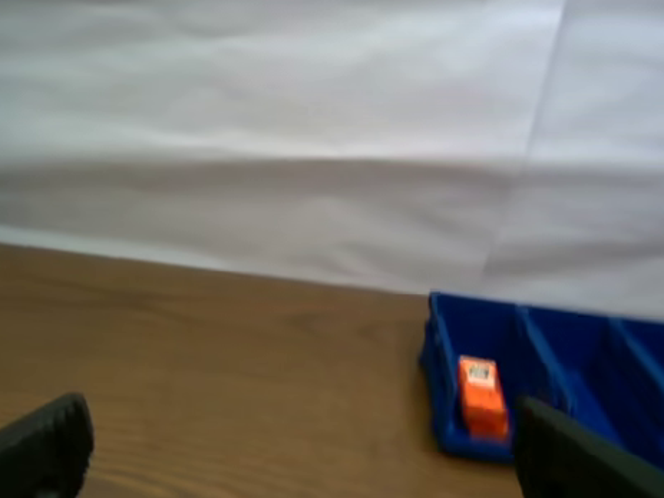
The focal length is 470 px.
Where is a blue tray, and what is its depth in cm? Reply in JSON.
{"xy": [644, 378], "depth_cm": 43.2}
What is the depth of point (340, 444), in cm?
42.5
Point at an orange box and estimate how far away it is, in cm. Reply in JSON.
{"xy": [485, 416], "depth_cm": 41.7}
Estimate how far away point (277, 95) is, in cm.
57.2
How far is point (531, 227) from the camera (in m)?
0.595
